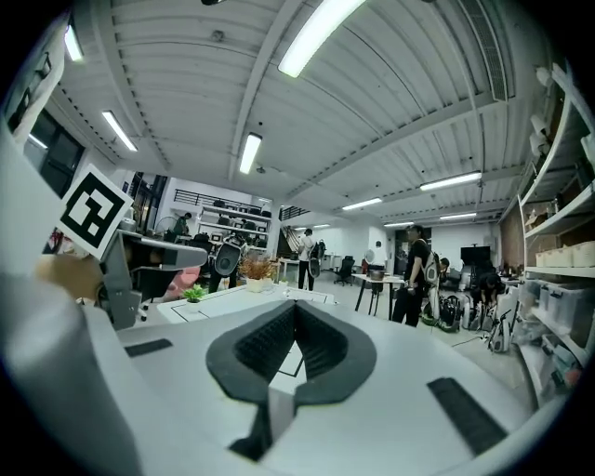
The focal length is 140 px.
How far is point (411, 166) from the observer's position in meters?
2.15

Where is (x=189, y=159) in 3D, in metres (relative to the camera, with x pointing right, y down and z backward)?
(-2.558, -1.750, -2.578)

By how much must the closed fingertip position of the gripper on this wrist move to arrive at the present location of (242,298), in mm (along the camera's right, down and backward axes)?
(-287, 293, -566)

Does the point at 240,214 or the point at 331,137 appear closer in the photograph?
the point at 331,137

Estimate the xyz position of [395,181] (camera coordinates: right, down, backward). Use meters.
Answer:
(2.304, -1.222, -2.792)

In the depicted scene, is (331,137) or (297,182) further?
(297,182)

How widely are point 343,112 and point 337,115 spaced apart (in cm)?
9.8

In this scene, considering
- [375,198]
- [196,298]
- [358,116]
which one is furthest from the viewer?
[375,198]

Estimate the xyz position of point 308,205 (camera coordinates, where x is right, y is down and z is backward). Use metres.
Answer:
(0.363, -0.961, -4.778)

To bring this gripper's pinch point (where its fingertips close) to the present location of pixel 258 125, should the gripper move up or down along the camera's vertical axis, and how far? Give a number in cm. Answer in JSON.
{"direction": "up", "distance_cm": 171.1}

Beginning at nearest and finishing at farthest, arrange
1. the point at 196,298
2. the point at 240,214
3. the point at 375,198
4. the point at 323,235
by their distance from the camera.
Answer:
the point at 196,298 < the point at 375,198 < the point at 240,214 < the point at 323,235

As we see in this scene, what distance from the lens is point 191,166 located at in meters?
2.89

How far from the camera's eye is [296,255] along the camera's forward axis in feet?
13.26

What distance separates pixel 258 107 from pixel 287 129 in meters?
0.55

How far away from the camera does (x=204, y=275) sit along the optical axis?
2.72 m

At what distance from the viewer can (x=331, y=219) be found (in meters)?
5.15

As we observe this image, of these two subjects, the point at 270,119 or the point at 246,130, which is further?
the point at 246,130

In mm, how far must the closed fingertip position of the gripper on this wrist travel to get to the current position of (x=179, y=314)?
559

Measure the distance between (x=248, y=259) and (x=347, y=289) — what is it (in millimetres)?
4004

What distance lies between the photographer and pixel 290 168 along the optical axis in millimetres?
2961

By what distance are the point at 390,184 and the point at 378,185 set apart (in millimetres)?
299

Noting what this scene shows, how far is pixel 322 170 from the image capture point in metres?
2.90

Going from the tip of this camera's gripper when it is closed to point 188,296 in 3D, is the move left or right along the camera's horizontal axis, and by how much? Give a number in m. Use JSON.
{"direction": "left", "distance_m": 0.409}

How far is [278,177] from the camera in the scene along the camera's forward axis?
338.2cm

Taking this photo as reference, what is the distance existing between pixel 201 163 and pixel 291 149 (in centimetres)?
225.3

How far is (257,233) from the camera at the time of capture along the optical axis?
3.74 metres

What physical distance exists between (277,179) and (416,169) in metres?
3.22
